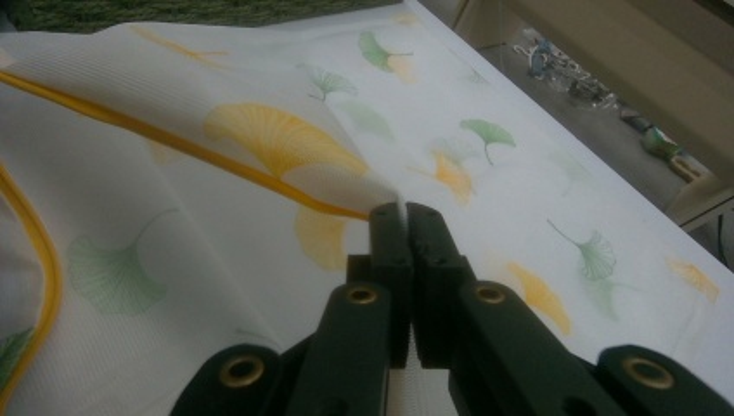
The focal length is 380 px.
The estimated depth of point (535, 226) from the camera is 11.7in.
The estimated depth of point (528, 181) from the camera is 12.9in.
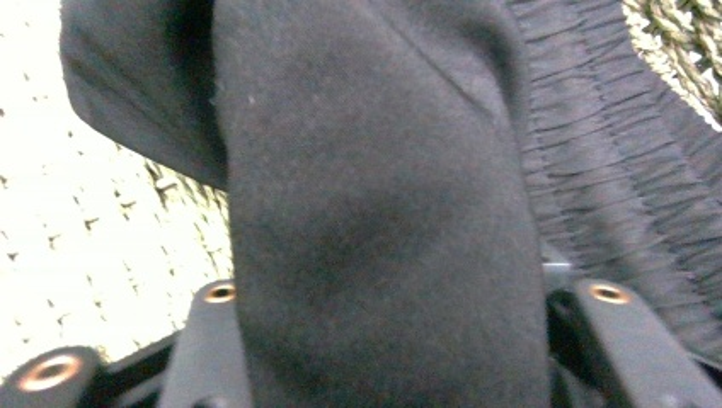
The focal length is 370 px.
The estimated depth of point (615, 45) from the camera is 6.0in.
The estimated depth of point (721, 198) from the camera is 5.5in.
